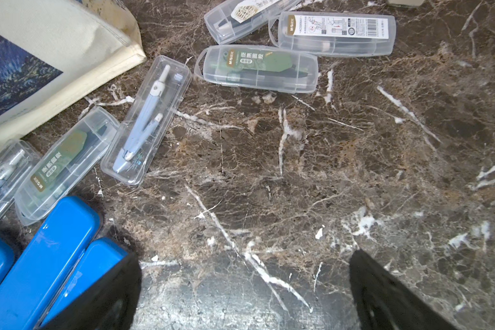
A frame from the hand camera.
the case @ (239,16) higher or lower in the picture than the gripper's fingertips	higher
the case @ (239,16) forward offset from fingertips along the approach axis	221 millimetres
